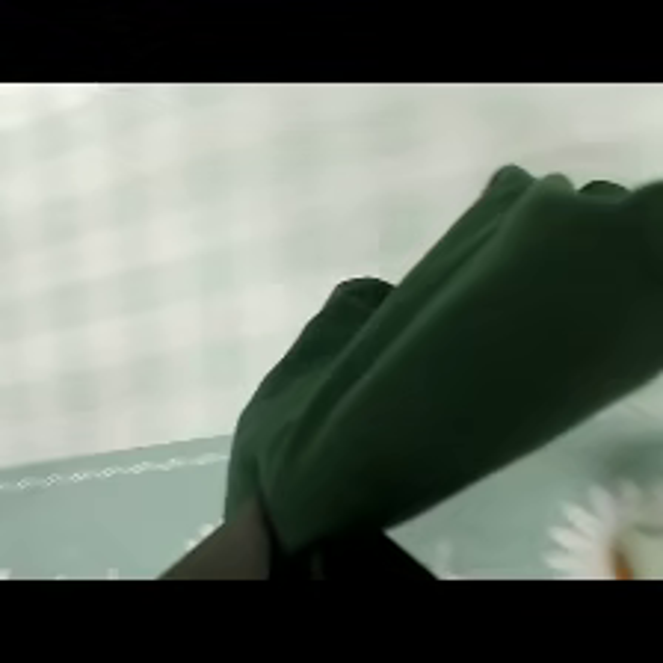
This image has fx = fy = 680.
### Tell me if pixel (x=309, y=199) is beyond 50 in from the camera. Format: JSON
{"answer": false}

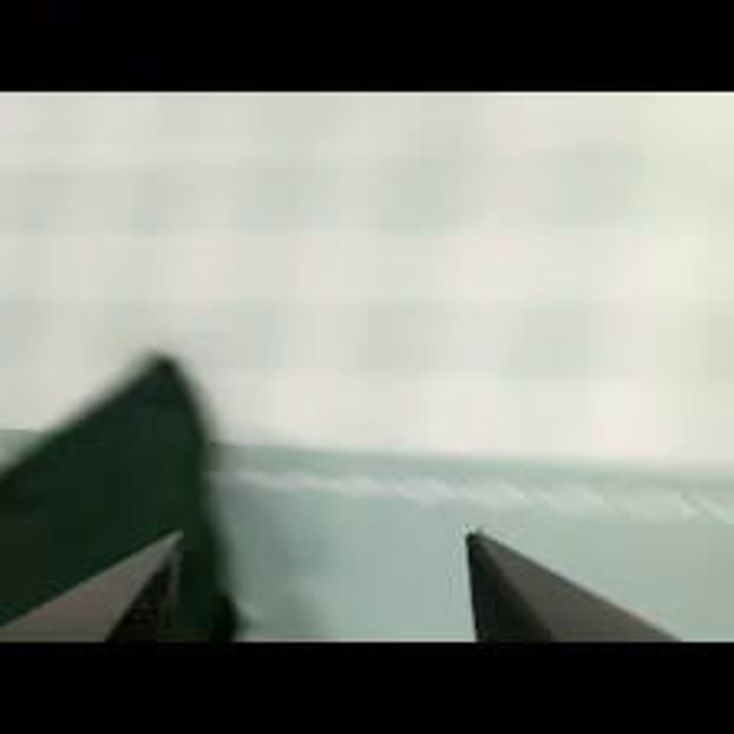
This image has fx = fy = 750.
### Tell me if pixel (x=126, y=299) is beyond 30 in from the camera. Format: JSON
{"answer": false}

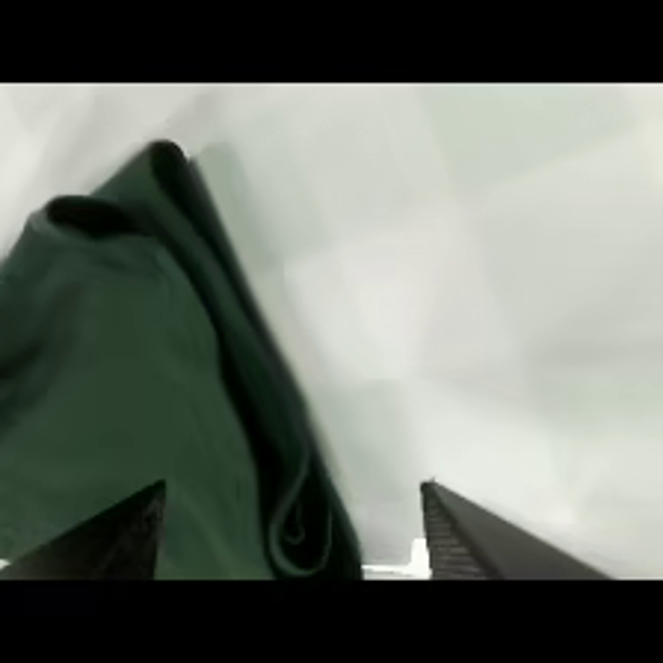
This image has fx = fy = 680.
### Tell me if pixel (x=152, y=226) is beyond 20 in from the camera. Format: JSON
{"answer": false}

